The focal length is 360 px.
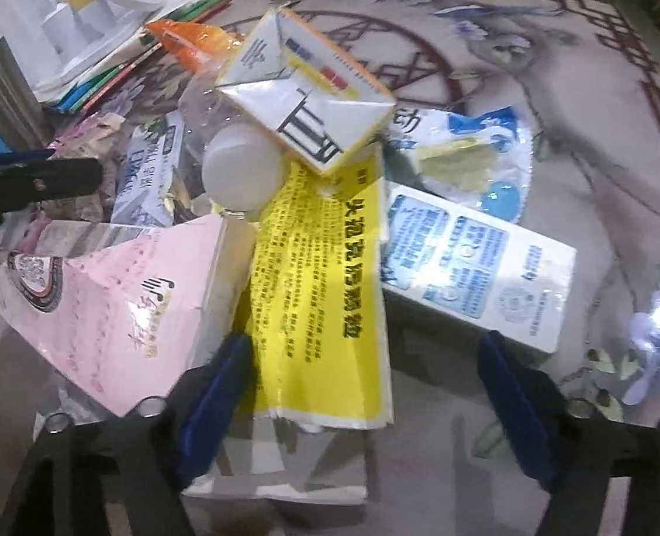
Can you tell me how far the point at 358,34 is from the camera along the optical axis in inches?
12.37

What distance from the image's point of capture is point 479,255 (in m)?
0.14

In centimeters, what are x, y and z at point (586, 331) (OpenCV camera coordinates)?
(12.7, 3.5, 14.5)

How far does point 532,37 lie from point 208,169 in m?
0.37

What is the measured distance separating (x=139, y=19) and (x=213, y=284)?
0.51 metres

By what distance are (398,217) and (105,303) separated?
11.9 cm

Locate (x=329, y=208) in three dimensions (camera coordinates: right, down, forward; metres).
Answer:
(0.000, -0.022, 0.135)

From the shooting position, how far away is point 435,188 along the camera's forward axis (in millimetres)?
174

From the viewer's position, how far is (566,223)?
6.89 inches

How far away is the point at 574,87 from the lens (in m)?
0.23

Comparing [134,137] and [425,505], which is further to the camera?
[134,137]

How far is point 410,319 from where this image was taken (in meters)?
0.16

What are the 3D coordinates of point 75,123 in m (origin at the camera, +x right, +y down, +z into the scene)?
(-0.334, -0.176, 0.350)

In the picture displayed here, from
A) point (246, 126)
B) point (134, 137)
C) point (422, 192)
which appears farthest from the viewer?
point (134, 137)

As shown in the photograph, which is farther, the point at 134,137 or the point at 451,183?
the point at 134,137

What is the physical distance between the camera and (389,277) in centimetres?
13.8

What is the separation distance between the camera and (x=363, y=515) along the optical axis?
129 millimetres

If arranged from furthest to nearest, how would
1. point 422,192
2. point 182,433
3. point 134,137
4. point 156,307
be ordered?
point 134,137
point 422,192
point 156,307
point 182,433

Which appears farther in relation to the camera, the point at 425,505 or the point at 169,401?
the point at 425,505

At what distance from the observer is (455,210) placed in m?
0.15

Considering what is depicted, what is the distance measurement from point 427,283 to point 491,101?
187 mm

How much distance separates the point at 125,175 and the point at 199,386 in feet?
0.58

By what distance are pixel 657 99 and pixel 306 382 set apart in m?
0.40
